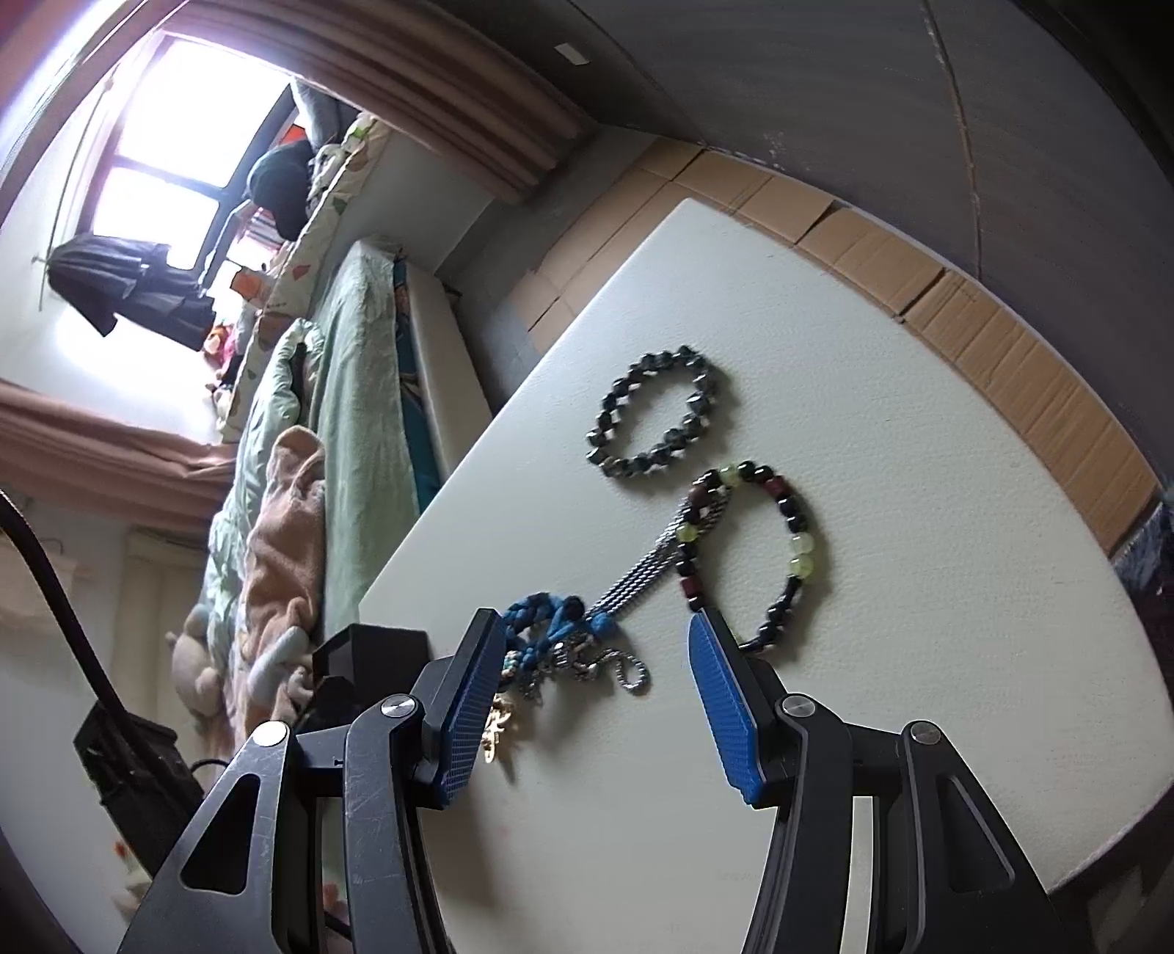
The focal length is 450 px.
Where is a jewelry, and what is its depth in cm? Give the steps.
Pixel: (650, 365)
Edges: (599, 467), (706, 359)
Apparent span = sqrt((706 - 599)^2 + (467 - 359)^2) = 152 px
Real span: about 7.0 cm
Distance = focal length * real span / apparent span = 450 * 7.0 / 152 = 20.7 cm
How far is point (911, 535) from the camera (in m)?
0.122
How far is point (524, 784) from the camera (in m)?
0.210
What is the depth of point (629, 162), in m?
1.025
